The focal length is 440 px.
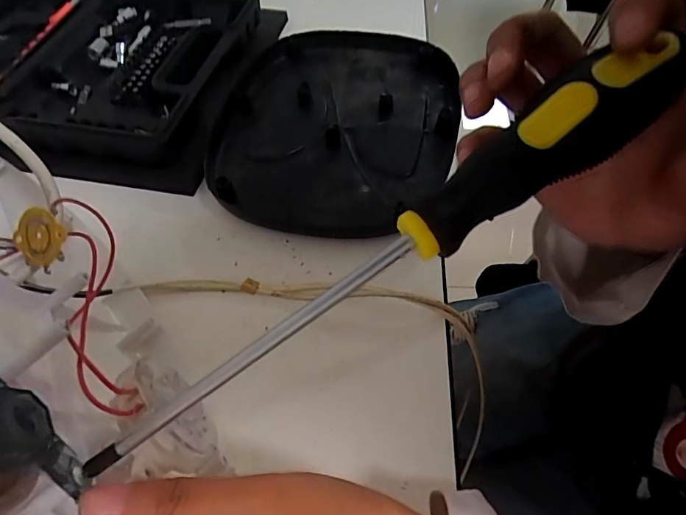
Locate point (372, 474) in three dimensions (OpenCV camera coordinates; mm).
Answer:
(15, 112, 226)

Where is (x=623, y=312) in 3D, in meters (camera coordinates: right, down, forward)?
(0.162, 0.031, 0.248)

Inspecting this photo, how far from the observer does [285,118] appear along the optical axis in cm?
37.0

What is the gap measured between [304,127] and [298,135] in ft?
0.039

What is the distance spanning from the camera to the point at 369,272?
13.9cm

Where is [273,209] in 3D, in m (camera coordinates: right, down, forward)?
(-0.049, -0.034, 0.312)

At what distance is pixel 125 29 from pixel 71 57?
0.185ft

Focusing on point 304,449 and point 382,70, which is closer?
point 304,449

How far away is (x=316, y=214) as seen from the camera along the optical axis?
0.310 m

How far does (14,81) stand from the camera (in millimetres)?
369

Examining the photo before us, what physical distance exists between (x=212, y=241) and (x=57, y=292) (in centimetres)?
10.4

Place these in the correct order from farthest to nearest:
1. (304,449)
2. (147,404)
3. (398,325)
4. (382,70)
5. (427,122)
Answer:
(382,70) → (427,122) → (398,325) → (304,449) → (147,404)

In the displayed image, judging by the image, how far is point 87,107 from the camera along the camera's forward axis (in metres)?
0.362

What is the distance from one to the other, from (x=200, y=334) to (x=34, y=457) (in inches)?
5.76

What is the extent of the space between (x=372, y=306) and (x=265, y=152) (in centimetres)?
15.8

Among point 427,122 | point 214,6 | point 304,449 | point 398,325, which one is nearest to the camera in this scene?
point 304,449

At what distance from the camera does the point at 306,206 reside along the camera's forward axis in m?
0.315

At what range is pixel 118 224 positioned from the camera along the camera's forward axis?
0.330 meters

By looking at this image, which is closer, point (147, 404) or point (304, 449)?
point (147, 404)

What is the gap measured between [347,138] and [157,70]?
16.4 centimetres

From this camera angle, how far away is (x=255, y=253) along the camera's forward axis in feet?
0.999

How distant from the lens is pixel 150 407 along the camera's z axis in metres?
0.168

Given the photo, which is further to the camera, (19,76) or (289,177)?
(19,76)
